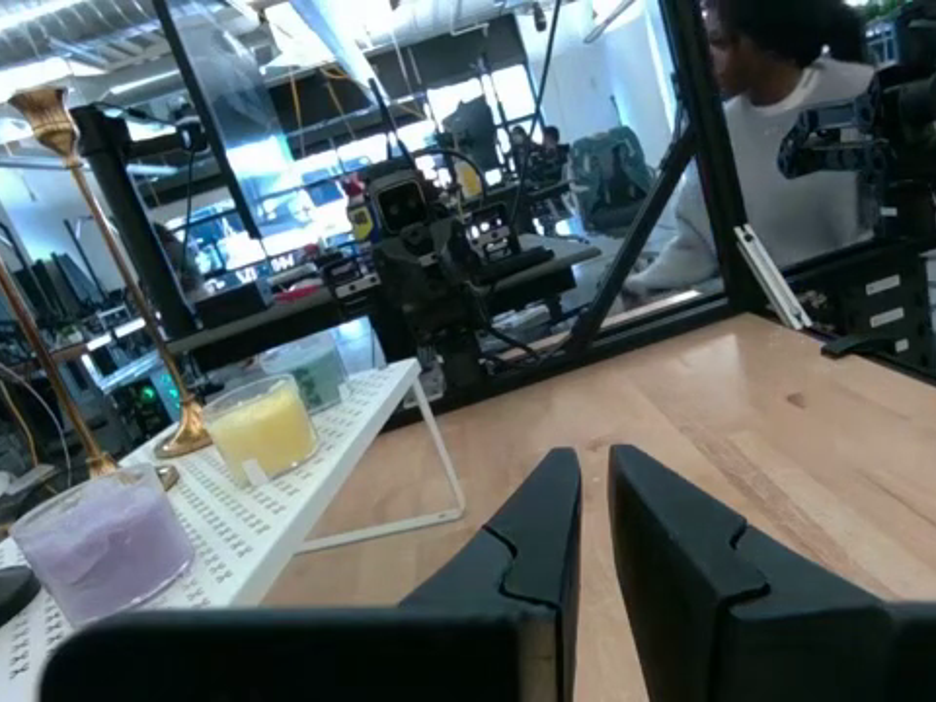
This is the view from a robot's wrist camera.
Q: Which is closer to the gripper's fingertips, the brass candle stick holder near 39,104 or the cup near 104,545?
A: cup
